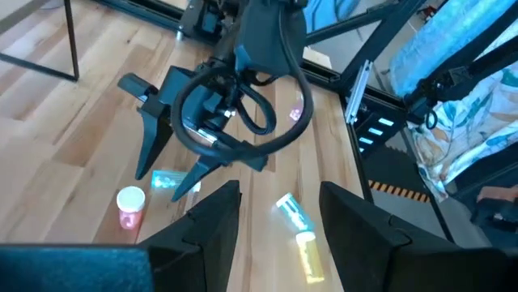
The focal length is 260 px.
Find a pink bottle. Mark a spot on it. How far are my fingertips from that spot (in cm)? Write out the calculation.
Where the fingertips would meet: at (285, 194), depth ≈ 11.0 cm
Pink bottle: at (130, 195), depth ≈ 27.1 cm
Ahead = object depth − fingertip depth = 27.1 − 11.0 = 16.1 cm
Right of the fingertips ≈ -14.5 cm
Down from the fingertips ≈ 3.0 cm
Distance = √(ahead² + right² + down²) = √(16.1² + (-14.5)² + 3.0²) = 21.9 cm
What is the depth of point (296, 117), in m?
0.55
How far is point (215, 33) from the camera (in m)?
0.59
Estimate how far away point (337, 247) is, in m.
0.09
